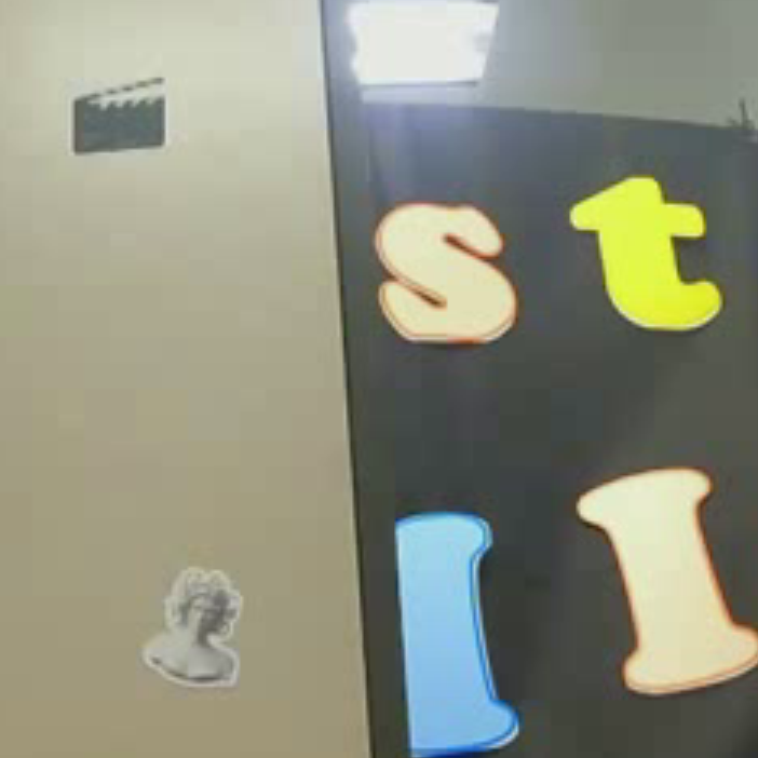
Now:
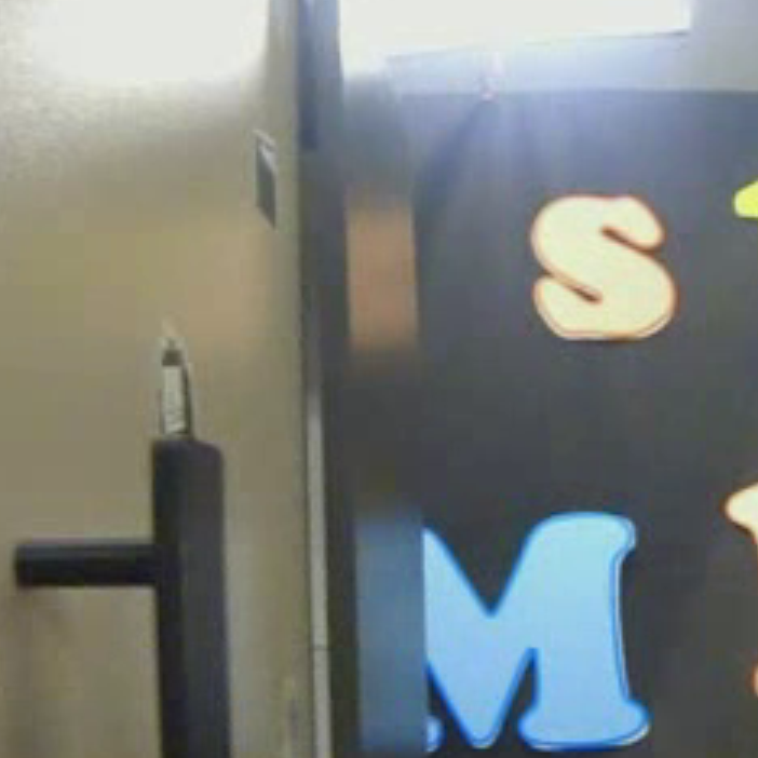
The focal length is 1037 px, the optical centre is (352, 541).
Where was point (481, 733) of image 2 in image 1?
hidden
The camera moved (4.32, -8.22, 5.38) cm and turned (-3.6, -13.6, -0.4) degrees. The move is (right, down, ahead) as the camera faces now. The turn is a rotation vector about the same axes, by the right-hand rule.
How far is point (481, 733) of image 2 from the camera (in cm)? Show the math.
Match in image 1: hidden, so can't triangulate
Depth by eye ≈ 113.2 cm
